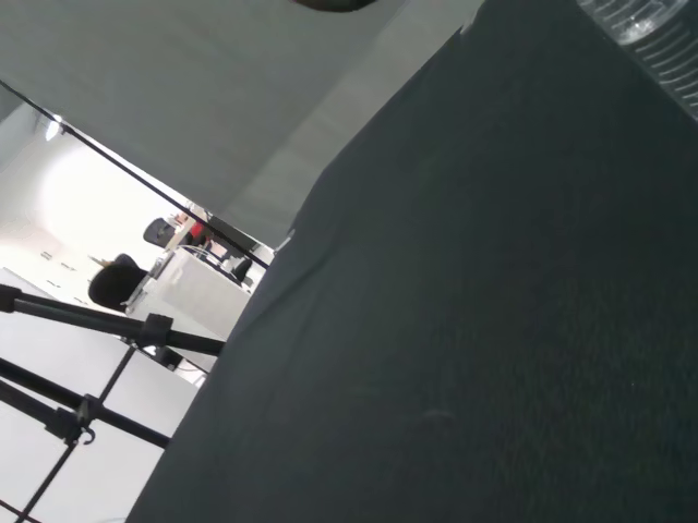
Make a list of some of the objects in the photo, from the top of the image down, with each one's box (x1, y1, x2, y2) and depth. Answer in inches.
white desk: [127, 248, 251, 370]; 113.2 in
black tripod stand: [0, 285, 224, 523]; 34.4 in

